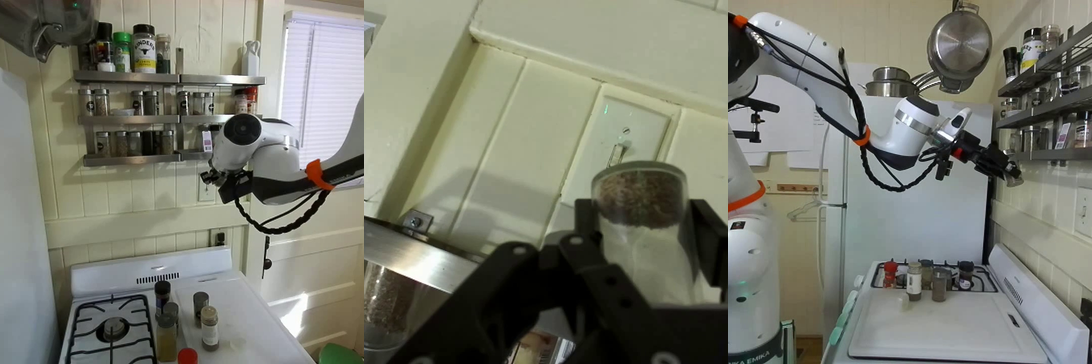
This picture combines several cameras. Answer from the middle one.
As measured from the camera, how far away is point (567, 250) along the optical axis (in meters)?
0.119

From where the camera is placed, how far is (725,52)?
1.129 ft

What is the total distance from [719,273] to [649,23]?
0.301 meters

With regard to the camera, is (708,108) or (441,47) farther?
(441,47)

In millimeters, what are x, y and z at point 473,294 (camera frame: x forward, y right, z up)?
(99, -19, -29)

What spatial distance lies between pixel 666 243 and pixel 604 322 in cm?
7.3

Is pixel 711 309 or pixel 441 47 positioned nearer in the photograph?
pixel 711 309

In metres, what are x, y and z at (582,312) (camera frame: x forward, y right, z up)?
(0.104, 0.010, -0.037)

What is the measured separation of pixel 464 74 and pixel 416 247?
0.648 feet

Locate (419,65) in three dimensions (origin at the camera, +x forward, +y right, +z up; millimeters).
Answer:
(372, -123, 114)

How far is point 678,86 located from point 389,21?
0.297 meters

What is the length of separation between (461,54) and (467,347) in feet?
1.134

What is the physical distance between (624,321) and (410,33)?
38.4 centimetres

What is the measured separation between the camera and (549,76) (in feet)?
1.232

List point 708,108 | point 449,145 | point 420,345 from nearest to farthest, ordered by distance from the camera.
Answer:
point 420,345 < point 708,108 < point 449,145

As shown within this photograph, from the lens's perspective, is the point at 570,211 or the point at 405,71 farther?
the point at 405,71

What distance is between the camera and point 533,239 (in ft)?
1.114

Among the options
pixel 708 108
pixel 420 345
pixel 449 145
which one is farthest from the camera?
pixel 449 145

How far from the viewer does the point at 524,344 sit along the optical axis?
0.273 meters

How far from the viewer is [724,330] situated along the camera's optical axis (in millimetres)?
85

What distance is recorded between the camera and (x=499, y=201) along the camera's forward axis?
0.351 meters

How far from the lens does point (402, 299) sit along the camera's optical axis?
0.970ft

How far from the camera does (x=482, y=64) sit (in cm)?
38.7
